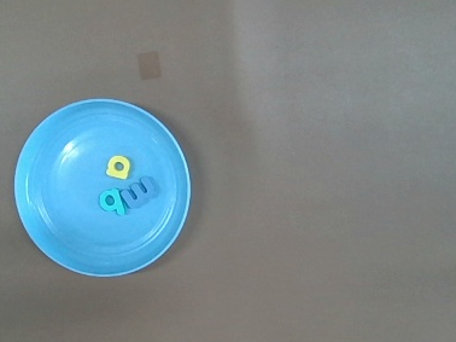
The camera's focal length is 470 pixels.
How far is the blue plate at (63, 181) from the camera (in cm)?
52.6
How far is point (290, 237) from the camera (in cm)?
53.4
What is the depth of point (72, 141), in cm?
53.5
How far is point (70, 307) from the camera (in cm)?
56.1
